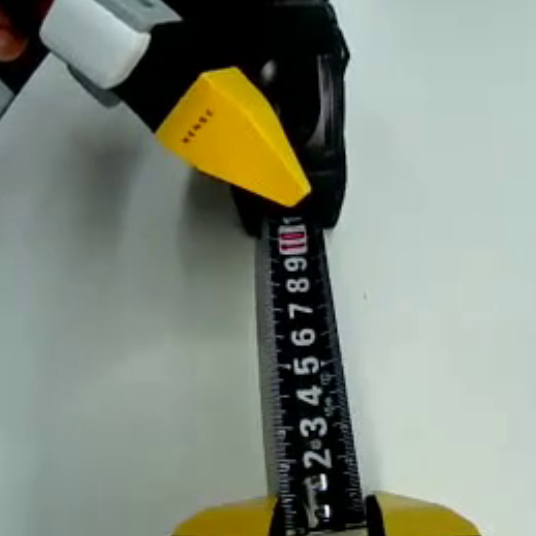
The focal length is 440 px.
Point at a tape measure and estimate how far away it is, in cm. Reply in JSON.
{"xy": [303, 381], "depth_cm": 13.1}
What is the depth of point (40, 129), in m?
0.231
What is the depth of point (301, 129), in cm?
14.2
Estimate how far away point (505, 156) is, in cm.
20.5
